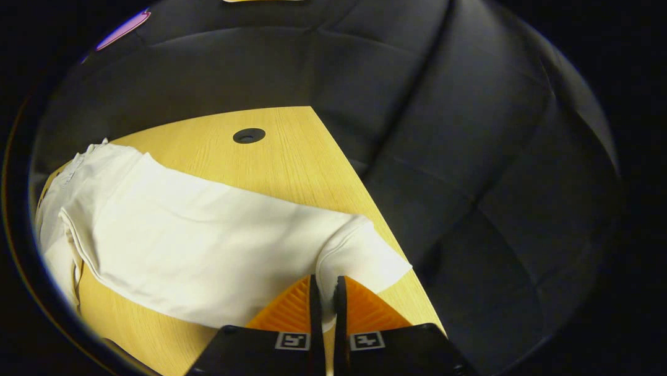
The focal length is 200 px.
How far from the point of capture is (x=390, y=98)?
41.0cm

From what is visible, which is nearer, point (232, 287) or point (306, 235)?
point (232, 287)

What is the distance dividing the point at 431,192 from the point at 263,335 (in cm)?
46.9

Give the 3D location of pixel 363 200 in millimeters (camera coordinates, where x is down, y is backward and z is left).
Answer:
(18, -247, -38)

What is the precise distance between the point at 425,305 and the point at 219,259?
200 mm

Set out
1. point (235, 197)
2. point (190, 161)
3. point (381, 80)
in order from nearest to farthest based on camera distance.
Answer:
point (235, 197) < point (190, 161) < point (381, 80)

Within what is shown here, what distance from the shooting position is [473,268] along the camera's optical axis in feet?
1.169

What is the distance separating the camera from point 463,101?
302mm

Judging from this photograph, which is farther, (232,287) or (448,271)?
(448,271)

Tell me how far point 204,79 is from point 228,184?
286 millimetres

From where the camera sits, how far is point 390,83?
38.8 centimetres

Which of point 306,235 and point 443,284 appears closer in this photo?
point 306,235

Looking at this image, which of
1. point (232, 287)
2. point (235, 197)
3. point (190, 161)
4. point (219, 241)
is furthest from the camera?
point (190, 161)

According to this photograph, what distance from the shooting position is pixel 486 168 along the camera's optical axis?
13.41 inches

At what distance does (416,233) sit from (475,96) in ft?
1.395

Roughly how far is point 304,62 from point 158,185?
1.225 feet

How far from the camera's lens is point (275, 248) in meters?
0.165

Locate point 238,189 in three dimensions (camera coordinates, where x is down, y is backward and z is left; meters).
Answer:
(0.001, -0.214, 0.111)

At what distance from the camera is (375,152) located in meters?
0.504

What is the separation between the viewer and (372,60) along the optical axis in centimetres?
35.2

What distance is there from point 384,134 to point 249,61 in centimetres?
36.3

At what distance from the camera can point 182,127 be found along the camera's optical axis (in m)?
0.319

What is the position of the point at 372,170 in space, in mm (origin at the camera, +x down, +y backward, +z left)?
(-55, -525, -104)
